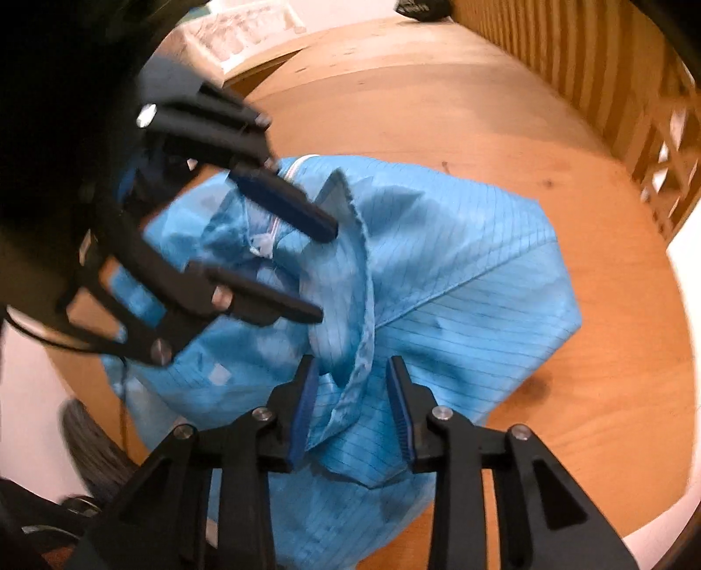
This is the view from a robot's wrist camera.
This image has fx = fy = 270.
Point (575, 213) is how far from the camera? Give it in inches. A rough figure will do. 7 inches, roughly.
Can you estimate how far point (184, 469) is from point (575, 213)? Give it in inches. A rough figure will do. Somewhere around 11 inches.
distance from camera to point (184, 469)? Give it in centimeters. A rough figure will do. It's about 5 centimeters away.
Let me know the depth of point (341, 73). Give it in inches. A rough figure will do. Roughly 17 inches.
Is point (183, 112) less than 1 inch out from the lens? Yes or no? No
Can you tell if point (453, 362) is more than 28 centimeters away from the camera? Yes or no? No
